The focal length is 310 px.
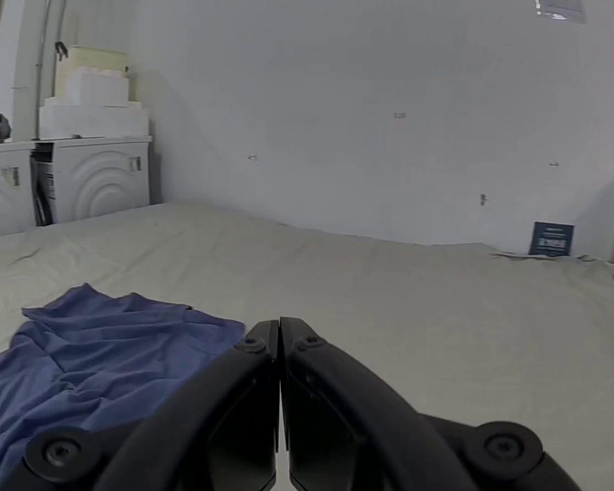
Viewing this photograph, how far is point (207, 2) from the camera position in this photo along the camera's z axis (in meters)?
1.190

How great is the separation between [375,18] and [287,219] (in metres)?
0.923

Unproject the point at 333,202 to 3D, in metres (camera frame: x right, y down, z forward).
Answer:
(0.111, -0.172, 1.265)

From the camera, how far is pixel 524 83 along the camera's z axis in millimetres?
844

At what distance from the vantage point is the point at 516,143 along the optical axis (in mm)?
927

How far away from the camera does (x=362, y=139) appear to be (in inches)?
45.03

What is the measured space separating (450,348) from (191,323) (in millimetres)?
467

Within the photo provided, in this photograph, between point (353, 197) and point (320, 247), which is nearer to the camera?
point (320, 247)

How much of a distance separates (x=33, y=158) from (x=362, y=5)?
4.919ft

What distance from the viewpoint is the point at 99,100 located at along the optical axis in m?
1.134

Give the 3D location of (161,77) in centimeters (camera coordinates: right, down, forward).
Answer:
(-81.6, -91.6, 143.4)

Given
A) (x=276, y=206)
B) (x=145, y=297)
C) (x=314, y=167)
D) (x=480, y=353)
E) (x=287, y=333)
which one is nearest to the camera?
(x=287, y=333)

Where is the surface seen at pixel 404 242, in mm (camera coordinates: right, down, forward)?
(344, -3, 1080)

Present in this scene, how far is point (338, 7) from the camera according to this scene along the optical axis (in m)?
0.999

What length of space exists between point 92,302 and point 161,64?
1466 millimetres

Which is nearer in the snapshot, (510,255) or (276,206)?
(510,255)

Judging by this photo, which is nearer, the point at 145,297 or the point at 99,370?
the point at 99,370

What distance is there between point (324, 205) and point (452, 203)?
51.3 cm

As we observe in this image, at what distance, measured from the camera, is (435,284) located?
76.7 cm

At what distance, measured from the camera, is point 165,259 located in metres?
0.813

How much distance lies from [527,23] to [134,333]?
1.486m

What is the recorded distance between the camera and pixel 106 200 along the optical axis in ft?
4.157

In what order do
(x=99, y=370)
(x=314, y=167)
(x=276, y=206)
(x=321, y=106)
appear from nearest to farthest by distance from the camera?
(x=99, y=370) < (x=321, y=106) < (x=314, y=167) < (x=276, y=206)
